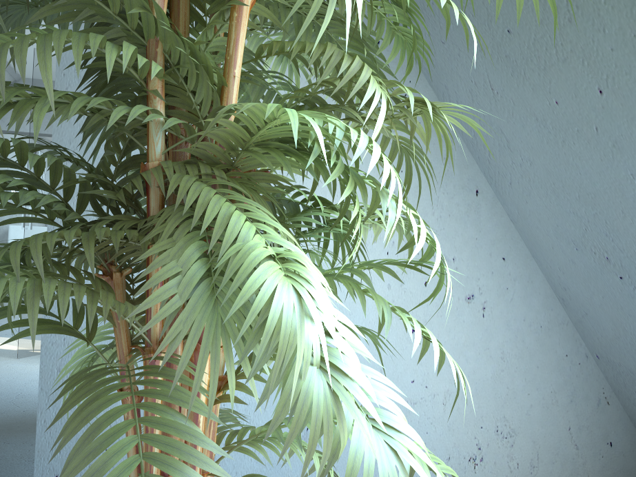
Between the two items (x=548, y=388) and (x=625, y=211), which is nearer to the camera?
(x=625, y=211)

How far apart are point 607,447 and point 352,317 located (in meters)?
1.12

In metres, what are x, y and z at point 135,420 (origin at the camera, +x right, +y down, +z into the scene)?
(-0.20, 0.20, 0.66)

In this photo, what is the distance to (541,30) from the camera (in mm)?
1483

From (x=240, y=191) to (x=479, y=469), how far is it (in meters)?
1.76

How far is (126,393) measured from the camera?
0.70 meters

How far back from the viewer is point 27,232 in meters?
1.82

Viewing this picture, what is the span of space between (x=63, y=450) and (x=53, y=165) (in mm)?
1308

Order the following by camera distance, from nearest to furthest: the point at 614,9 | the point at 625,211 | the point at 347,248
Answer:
the point at 347,248
the point at 614,9
the point at 625,211

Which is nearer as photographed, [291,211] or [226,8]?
[226,8]

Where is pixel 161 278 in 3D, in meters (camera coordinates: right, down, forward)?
(-0.16, 0.04, 0.62)

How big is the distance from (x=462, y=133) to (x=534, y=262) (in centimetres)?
54

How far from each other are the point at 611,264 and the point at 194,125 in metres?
1.43

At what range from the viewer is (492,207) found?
2.15 m

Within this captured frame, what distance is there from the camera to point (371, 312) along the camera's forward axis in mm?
2049

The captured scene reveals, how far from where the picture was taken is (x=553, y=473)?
2211 millimetres

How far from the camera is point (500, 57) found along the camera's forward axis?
5.51 ft

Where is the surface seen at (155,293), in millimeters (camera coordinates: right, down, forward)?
(-160, 55, 607)

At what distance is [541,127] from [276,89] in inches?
37.4

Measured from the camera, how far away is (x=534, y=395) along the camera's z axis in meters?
2.19

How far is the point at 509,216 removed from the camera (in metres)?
2.16

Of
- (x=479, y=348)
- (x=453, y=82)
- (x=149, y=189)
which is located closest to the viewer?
(x=149, y=189)

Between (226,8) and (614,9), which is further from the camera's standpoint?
(614,9)
